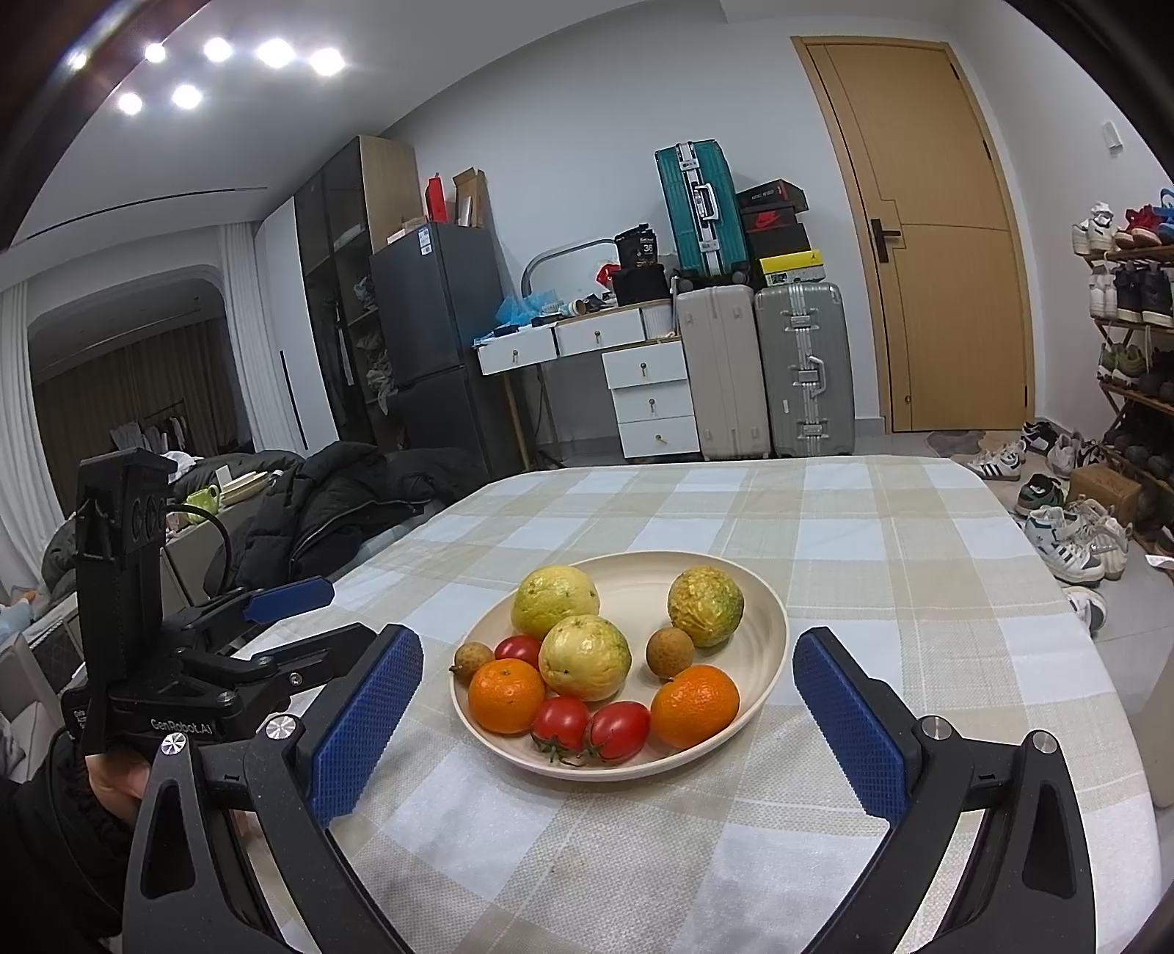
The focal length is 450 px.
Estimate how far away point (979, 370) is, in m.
1.682
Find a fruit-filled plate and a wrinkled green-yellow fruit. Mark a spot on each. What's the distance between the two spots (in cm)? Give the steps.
Fruit-filled plate: pixel (633, 584), depth ≈ 34.4 cm
Wrinkled green-yellow fruit: pixel (706, 604), depth ≈ 24.3 cm
Difference in the image plane ≈ 3.6 cm
Depth difference = 34.4 - 24.3 = 10.1 cm
Total distance = √(difference in the image plane² + depth difference²) = √(3.6² + 10.1²) = 10.7 cm
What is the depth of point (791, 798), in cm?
15.4
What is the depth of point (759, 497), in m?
0.469
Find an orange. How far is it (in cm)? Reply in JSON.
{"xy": [698, 700], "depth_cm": 18.5}
